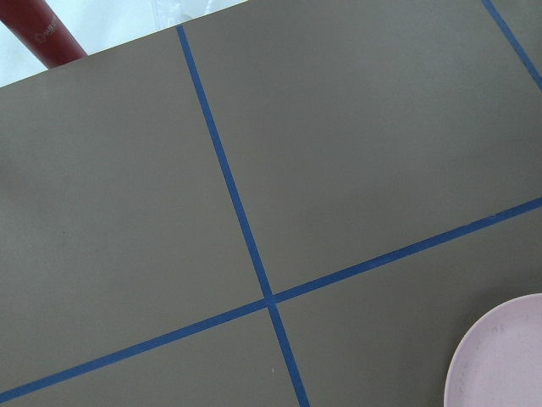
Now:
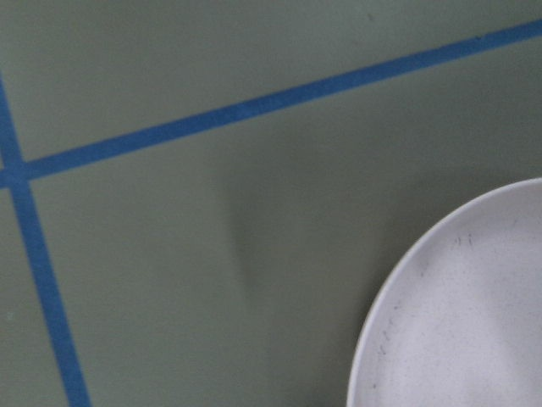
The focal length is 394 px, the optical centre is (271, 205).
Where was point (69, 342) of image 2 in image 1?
[298, 383]
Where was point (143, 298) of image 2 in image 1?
[332, 361]
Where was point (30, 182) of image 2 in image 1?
[276, 304]
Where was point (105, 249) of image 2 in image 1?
[312, 336]
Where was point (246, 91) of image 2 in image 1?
[373, 255]
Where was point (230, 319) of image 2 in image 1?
[376, 372]
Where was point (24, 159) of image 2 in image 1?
[273, 293]
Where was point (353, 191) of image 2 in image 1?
[434, 303]
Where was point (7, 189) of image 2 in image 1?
[266, 308]
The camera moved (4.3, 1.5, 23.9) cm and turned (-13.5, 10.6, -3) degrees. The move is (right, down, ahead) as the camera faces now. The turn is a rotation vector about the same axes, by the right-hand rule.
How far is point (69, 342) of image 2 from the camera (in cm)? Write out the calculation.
In image 1: (298, 383)
Lens distortion: small
Without the rotation = (298, 383) rotated by (13.5, -10.6, 3) degrees = (219, 280)
Shift in x = 219 - 69 = 150 px
Pixels from centre = 219 - 271 = -52 px
Depth = (focal length × move right - pixels from centre × move ahead) / shift = (394 × 4.3 - (-52) × 23.9) / 150 = (1694.2 - (-1242.8)) / 150 = 2937 / 150 = 19.6 cm
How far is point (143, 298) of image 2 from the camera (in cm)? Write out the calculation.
In image 1: (332, 361)
Lens distortion: small
Without the rotation = (332, 361) rotated by (13.5, -10.6, 3) degrees = (252, 261)
Shift in x = 252 - 143 = 109 px
Pixels from centre = 252 - 271 = -19 px
Depth = (focal length × move right - pixels from centre × move ahead) / shift = (394 × 4.3 - (-19) × 23.9) / 109 = (1694.2 - (-454.1)) / 109 = 2148.3 / 109 = 19.7 cm
